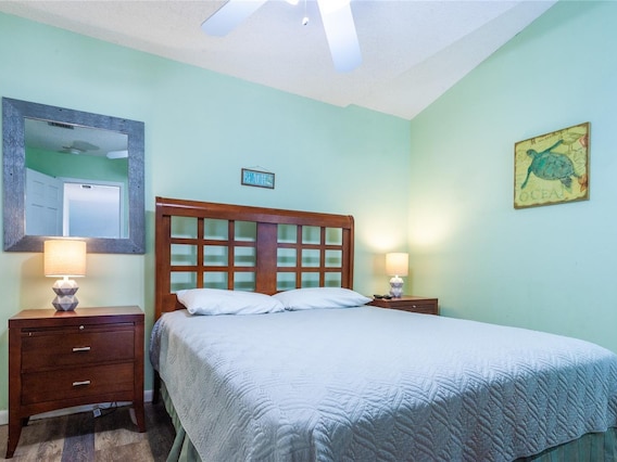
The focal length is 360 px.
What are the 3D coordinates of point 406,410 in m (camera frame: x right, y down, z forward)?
(0.27, 0.49, 0.97)

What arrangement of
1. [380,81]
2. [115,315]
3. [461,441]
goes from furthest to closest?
[380,81]
[115,315]
[461,441]

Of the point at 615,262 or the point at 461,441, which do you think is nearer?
the point at 461,441

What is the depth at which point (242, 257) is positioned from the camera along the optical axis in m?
2.93

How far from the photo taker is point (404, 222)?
379cm

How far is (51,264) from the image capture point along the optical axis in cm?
211

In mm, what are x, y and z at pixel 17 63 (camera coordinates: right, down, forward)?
(-1770, -1025, 2294)

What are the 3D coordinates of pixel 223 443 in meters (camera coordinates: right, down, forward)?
(-0.24, 0.61, 1.05)

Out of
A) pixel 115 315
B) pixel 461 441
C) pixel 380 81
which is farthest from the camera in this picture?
pixel 380 81

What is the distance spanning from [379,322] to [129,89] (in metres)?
2.30

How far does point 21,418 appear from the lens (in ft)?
6.14

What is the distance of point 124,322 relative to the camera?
6.82ft

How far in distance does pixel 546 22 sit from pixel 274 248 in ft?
8.71

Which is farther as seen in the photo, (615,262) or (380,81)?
(380,81)

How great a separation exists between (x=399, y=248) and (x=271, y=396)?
2.99 metres

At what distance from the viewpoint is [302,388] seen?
977mm

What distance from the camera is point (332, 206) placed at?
340 centimetres

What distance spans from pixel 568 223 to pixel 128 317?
114 inches

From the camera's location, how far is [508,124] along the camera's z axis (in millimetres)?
2862

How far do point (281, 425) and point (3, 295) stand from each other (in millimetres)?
2230

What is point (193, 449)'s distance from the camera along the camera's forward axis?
4.46ft

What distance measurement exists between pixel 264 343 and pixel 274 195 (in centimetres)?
180

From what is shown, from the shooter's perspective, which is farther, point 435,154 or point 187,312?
point 435,154
